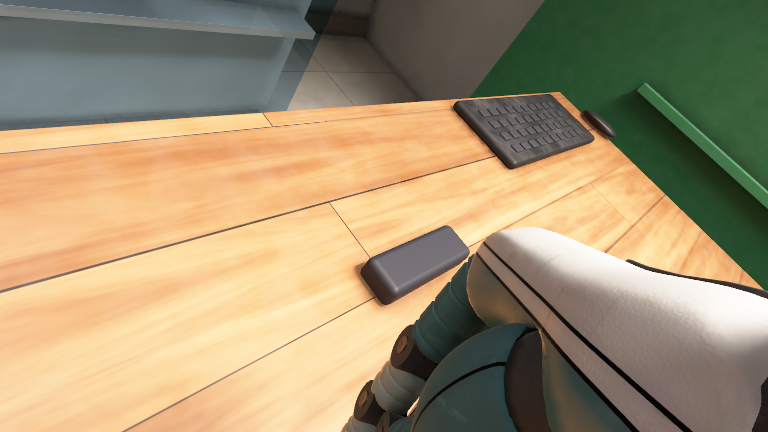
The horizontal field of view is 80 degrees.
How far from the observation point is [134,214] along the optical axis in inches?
17.53

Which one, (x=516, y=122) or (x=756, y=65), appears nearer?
(x=516, y=122)

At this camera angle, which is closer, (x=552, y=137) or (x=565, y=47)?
(x=552, y=137)

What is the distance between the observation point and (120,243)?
42.0 cm

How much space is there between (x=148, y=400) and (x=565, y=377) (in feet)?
1.21

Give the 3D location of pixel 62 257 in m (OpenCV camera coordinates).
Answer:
(-0.272, 0.035, 0.386)

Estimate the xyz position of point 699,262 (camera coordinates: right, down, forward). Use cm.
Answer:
(78.5, 11.6, 113.7)

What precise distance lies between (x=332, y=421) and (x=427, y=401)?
35.0 cm

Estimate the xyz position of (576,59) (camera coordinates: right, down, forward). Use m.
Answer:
(0.661, -0.537, 1.569)

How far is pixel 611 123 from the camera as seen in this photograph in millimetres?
1544

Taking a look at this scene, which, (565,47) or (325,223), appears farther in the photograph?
(565,47)

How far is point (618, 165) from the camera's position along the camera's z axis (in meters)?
1.30

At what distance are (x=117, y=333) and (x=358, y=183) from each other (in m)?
0.36

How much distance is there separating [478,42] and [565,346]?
8.802ft

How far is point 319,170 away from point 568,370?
57.6 centimetres

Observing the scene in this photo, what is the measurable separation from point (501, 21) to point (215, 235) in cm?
234.2

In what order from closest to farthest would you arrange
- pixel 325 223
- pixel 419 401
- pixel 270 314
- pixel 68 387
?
pixel 419 401
pixel 68 387
pixel 270 314
pixel 325 223

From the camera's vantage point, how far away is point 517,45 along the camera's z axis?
168.9cm

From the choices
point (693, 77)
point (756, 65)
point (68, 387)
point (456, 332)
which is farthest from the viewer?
point (693, 77)

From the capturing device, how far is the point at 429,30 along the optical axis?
270.3 centimetres

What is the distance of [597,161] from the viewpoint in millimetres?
1235

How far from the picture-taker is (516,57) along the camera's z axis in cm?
170.2

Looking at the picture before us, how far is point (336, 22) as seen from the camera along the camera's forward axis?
2.75m
